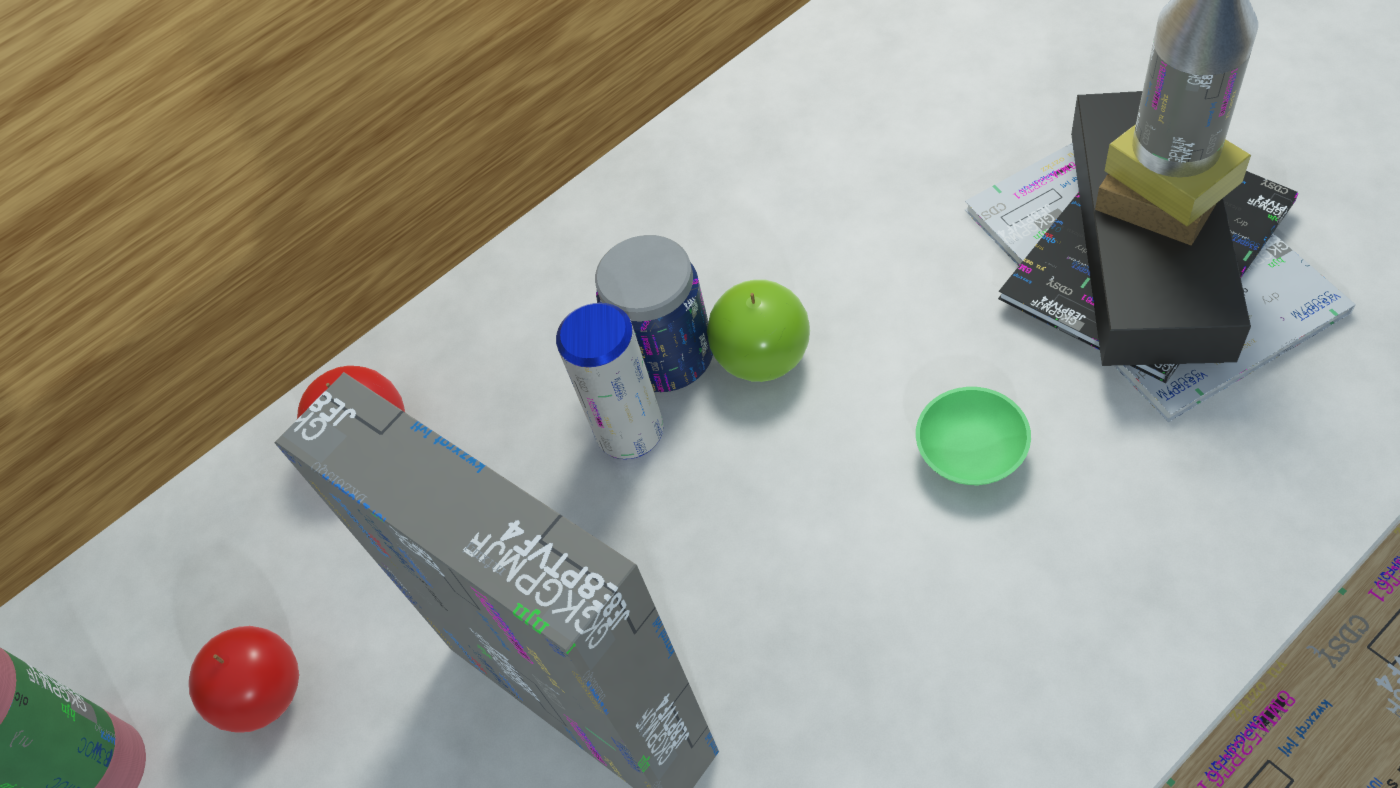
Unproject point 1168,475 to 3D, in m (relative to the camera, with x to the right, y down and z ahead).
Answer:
(0.327, 0.057, 0.865)

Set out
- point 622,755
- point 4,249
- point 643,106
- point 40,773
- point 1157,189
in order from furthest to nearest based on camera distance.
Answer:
point 643,106 → point 4,249 → point 1157,189 → point 40,773 → point 622,755

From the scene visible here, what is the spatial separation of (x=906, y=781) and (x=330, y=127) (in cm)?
90.0

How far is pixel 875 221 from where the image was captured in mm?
1025

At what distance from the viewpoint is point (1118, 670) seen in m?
0.797

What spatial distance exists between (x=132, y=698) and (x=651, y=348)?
449mm

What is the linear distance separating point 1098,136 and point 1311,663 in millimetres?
1052

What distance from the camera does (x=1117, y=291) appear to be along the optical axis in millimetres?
873

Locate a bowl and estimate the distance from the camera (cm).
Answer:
(973, 435), 90.0 cm

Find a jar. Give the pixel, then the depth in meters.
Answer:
(659,307), 0.874 meters

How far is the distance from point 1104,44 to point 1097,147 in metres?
0.200

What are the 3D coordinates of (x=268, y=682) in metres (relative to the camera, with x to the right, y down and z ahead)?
(-0.286, 0.192, 0.822)

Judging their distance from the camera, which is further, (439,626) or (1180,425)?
(1180,425)

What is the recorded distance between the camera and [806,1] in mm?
1716

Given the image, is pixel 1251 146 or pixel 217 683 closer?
pixel 217 683

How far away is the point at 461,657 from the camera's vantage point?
866 millimetres

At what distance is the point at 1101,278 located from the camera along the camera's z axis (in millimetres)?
886

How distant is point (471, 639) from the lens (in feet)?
2.434

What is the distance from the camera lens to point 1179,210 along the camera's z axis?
0.857 metres
